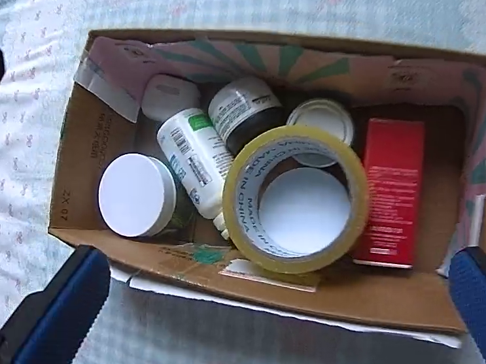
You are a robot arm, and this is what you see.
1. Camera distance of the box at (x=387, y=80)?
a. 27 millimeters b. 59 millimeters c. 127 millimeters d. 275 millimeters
d
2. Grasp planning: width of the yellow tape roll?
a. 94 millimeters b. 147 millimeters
a
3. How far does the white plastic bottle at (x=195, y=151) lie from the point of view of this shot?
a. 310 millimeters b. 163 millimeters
a
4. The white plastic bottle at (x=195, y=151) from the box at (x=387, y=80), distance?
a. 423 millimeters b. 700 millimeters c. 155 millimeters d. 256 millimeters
c
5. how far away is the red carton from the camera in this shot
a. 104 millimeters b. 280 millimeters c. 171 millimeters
b
